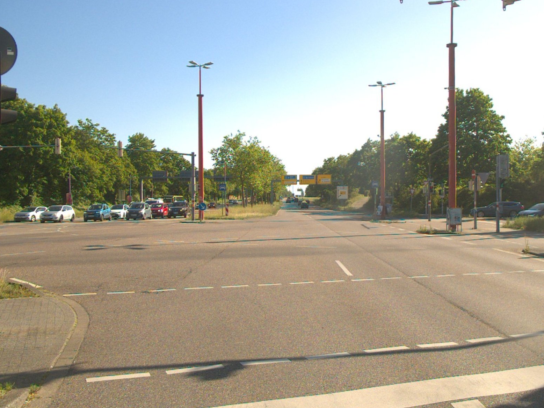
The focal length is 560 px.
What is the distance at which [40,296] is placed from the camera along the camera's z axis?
9511mm

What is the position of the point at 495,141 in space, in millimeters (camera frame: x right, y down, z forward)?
(24485, -6455, 61053)

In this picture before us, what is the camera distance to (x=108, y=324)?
735 centimetres

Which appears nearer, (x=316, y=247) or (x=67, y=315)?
(x=67, y=315)

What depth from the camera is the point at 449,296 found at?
9581 mm

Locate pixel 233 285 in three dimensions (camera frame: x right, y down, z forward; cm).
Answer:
(-73, 148, 1084)

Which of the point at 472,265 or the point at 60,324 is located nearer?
the point at 60,324

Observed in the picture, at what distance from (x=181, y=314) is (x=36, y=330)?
1.91 metres

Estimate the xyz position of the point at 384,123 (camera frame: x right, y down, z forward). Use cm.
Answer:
(1095, -750, 5479)

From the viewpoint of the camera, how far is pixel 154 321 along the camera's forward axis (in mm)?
7590

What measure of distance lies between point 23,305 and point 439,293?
6.86 meters

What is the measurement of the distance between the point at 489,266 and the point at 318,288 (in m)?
5.99

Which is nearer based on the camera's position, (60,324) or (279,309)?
(60,324)

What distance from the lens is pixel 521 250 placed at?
18591mm

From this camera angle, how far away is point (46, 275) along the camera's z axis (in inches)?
479

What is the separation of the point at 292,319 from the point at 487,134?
6092 cm

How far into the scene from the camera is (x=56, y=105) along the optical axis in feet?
217

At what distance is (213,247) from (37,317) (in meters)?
11.7

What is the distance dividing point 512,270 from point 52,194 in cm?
7536

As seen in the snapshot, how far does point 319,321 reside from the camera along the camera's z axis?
756 centimetres

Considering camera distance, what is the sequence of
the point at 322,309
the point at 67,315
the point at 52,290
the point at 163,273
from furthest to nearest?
the point at 163,273 → the point at 52,290 → the point at 322,309 → the point at 67,315

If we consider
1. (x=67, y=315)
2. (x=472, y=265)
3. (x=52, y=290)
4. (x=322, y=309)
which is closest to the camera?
(x=67, y=315)

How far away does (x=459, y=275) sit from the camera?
12.3 m
